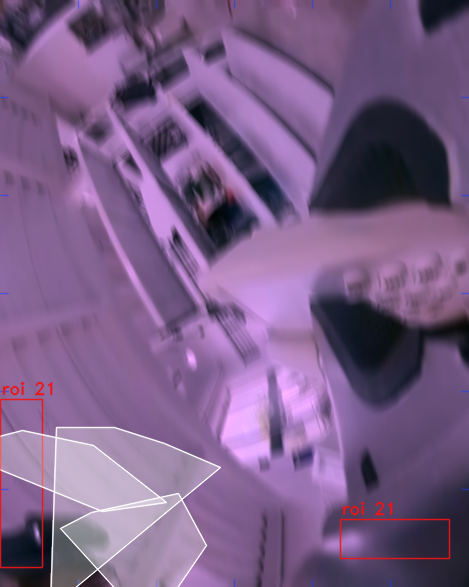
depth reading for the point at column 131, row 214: 1.43 metres
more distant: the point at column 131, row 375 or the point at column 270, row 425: the point at column 270, row 425
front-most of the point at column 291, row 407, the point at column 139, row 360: the point at column 139, row 360
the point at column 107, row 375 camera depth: 1.56 metres
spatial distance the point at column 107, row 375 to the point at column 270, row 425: 4.58 metres
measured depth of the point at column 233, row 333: 7.96 metres
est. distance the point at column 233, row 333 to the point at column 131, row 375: 6.31 metres
